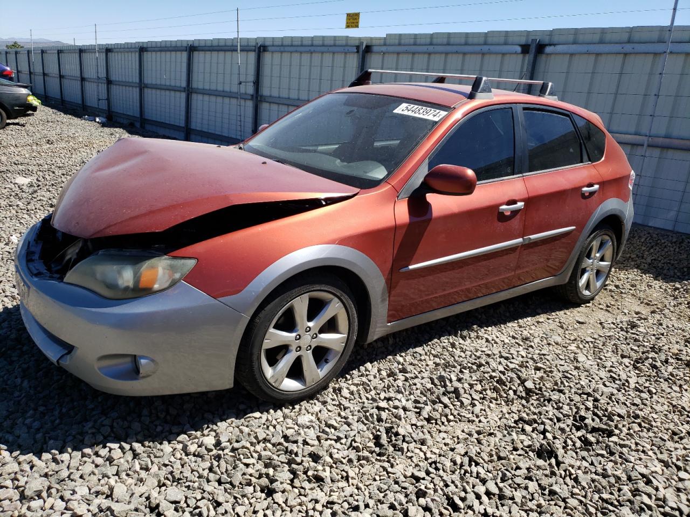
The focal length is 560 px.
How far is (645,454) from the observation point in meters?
2.93

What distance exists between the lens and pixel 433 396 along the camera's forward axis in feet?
10.6

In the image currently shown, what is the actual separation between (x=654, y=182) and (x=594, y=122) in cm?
319

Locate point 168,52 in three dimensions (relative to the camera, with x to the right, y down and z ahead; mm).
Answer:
(-5220, -6115, 16500)

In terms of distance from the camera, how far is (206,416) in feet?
9.35

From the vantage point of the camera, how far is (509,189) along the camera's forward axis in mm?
3713

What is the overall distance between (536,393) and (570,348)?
0.81 metres

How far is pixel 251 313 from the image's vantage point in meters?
2.61

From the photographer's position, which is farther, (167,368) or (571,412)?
(571,412)

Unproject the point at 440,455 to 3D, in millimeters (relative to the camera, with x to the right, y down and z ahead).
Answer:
(472, 975, 2746)

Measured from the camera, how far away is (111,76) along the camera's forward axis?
66.8ft

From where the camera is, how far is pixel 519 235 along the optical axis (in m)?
3.81

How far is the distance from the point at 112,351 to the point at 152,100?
16.9 meters

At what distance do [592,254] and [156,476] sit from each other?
149 inches

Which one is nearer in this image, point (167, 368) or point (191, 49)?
point (167, 368)

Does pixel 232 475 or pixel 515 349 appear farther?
pixel 515 349

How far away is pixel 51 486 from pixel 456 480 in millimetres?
1767

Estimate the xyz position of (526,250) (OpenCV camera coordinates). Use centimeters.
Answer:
(128, -6, 392)

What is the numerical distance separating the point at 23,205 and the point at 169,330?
4.98 m

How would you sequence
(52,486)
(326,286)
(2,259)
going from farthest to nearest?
(2,259)
(326,286)
(52,486)

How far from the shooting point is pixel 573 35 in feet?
25.1

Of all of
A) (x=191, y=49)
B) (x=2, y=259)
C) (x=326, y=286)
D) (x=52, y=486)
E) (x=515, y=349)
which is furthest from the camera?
(x=191, y=49)

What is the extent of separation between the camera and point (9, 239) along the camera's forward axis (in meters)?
5.21
